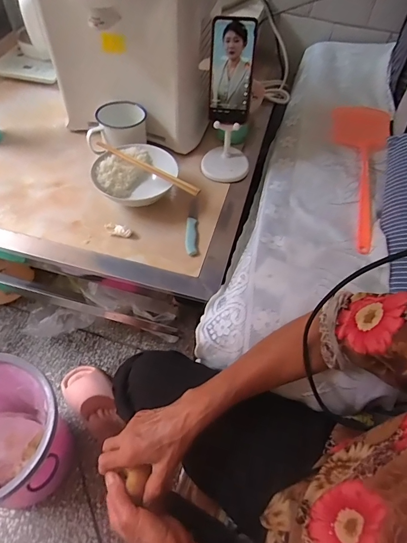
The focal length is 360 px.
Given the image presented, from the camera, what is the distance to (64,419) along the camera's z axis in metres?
0.948

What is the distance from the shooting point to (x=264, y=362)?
459 millimetres

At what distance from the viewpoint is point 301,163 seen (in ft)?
2.464

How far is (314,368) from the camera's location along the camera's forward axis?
1.552 ft

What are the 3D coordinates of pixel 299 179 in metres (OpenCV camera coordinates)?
(0.194, -0.186, 0.726)

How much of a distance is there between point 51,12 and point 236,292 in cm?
55.1

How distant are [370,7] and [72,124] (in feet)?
2.624

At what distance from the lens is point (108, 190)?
64.5cm

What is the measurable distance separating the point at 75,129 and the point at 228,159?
351mm

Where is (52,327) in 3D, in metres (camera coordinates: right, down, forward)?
(-0.430, 0.160, 1.022)

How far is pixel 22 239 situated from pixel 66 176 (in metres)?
0.174

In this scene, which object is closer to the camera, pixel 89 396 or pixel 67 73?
pixel 67 73

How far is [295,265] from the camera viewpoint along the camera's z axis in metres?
0.574

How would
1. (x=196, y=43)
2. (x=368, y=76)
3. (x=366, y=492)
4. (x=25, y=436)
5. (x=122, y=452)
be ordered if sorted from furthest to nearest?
(x=368, y=76), (x=25, y=436), (x=196, y=43), (x=122, y=452), (x=366, y=492)

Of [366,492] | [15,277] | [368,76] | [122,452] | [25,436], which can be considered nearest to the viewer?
[366,492]

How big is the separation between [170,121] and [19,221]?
0.354 m

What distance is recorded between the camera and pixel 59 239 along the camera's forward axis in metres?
0.628

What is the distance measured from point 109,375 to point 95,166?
0.590 m

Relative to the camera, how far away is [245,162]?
2.472 feet

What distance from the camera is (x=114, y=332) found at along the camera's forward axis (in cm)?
108.4

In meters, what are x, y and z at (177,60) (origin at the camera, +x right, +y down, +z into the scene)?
(-0.047, -0.380, 0.644)

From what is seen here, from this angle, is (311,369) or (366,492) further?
(311,369)

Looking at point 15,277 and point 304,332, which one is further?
point 15,277
